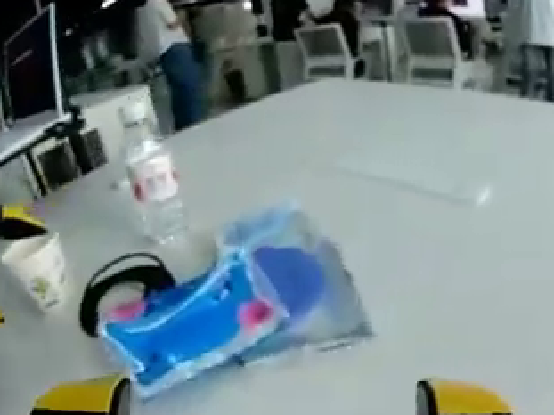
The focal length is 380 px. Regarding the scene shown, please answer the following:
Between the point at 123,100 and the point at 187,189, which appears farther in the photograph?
the point at 123,100

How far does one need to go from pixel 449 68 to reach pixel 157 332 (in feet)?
8.79

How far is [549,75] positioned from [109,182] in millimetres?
2870

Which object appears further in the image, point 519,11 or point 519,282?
point 519,11

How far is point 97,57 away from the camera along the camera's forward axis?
14.692 feet

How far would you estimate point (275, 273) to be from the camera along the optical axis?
1.155 feet

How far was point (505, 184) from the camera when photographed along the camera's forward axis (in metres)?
0.45

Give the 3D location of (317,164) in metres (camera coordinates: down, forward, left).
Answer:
(-0.069, 0.601, -0.066)

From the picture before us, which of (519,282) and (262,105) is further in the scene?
(262,105)

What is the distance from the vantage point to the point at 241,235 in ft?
1.37

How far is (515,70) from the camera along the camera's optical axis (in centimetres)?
228.3

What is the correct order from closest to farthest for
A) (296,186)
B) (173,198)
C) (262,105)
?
(173,198), (296,186), (262,105)

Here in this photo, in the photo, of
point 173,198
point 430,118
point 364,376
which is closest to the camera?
point 364,376

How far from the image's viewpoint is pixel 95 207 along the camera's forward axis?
1.995 feet

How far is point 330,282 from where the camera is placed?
12.96 inches

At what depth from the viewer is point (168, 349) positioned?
264mm

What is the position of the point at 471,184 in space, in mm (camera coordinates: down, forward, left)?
(-33, 466, -265)

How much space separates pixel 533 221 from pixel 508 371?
0.721 feet

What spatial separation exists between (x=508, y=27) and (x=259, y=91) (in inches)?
125.84

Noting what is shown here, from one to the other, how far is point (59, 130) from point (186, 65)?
2567 mm

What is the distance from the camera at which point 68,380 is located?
275 millimetres

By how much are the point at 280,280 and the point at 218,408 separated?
0.14 metres

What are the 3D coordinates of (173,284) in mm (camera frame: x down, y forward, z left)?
(79, 372, 106)
